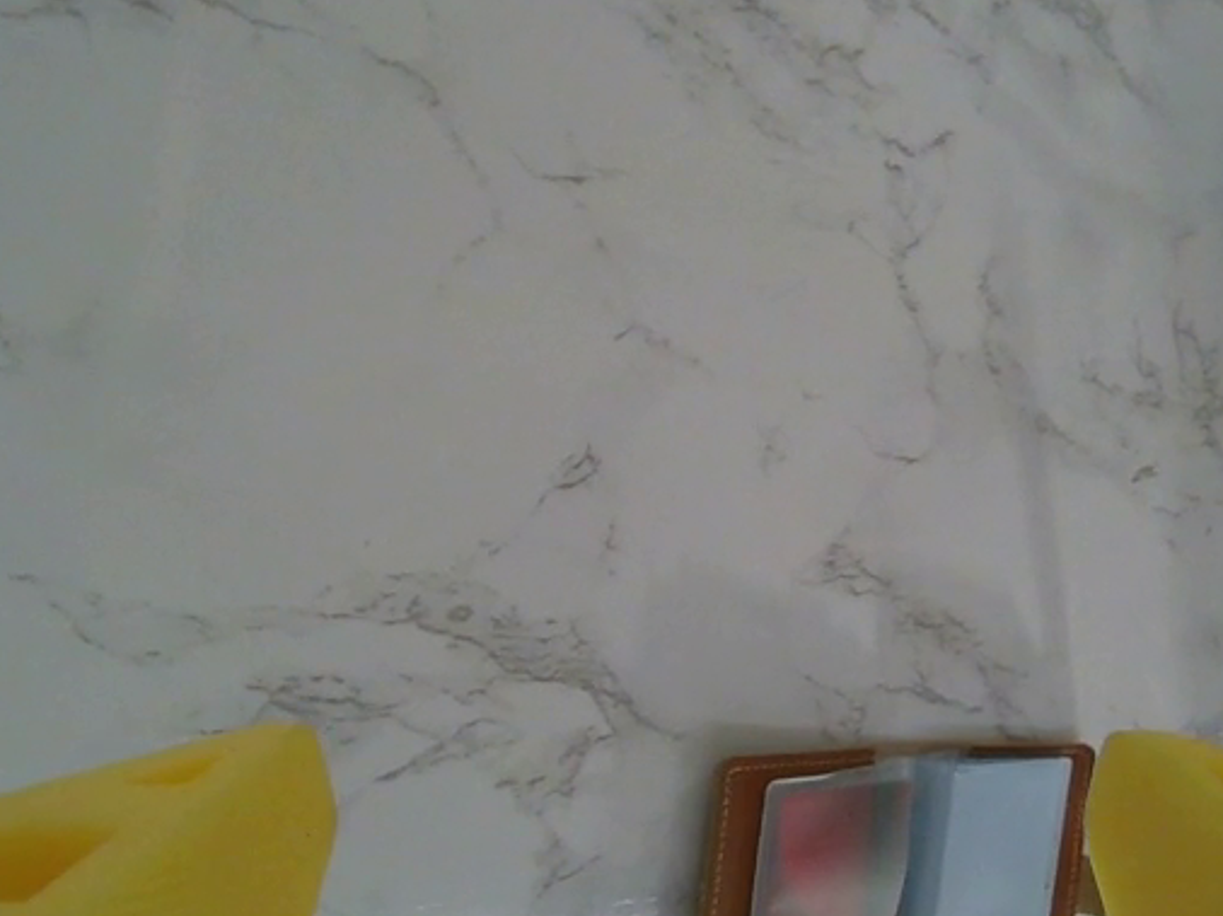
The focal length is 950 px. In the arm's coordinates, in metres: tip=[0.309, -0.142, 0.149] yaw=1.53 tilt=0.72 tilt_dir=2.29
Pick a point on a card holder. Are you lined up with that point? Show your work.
Card holder: at (733, 900)
Going straight down, the gripper lands at: (383, 587)
Error right in the picture ≈ 0.090 m
Error up in the picture ≈ -0.090 m
Picture right, in the arm's axes = (cos(yaw), sin(yaw)) = (cos(1.53), sin(1.53)) = (0.041, 0.999)
Picture up, in the arm's axes = (-sin(yaw), cos(yaw)) = (-0.999, 0.041)
Move = error right * picture right + error up * picture up = 0.090 * (0.041, 0.999) + (-0.090) * (-0.999, 0.041) = (0.094, 0.086) m
New position = tip + move = (0.309, -0.142) + (0.094, 0.086) = (0.403, -0.056) m
Distance to move = sqrt(0.094^2 + 0.086^2) = 0.127 m
Lined up (within 0.02 m)? 0.127 >= 0.02, so no
